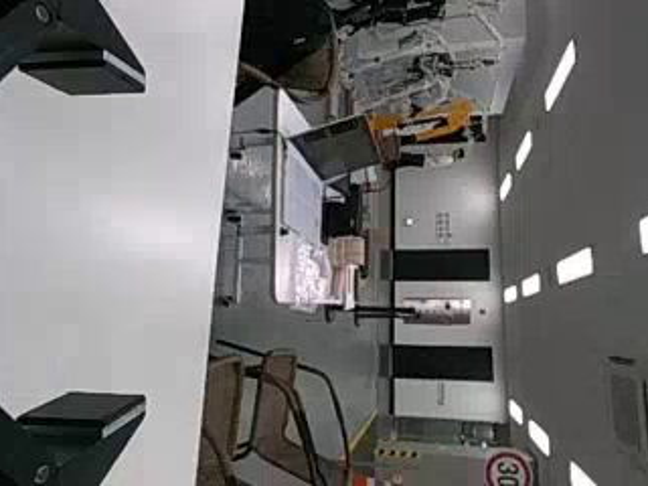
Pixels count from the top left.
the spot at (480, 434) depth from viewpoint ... 9.02 meters
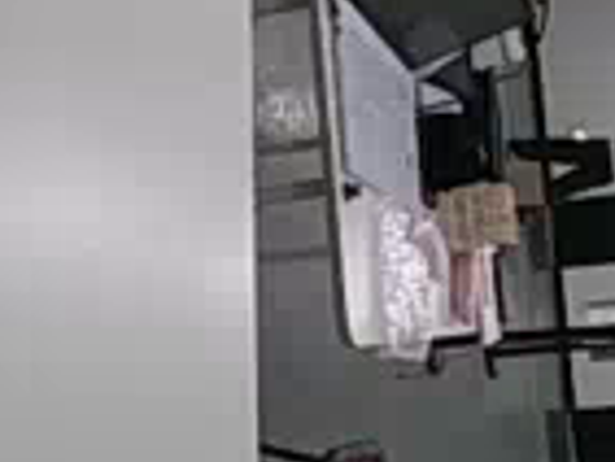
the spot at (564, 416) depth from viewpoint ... 8.47 meters
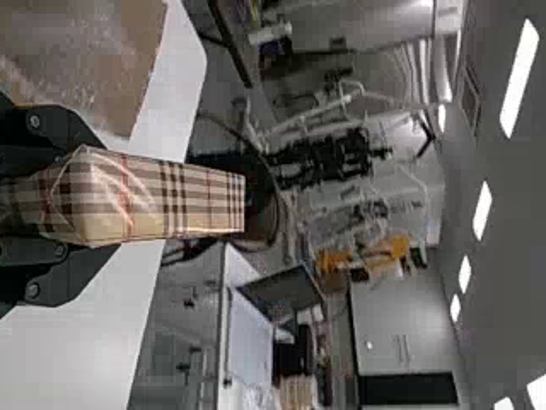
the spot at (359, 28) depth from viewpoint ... 5.41 meters
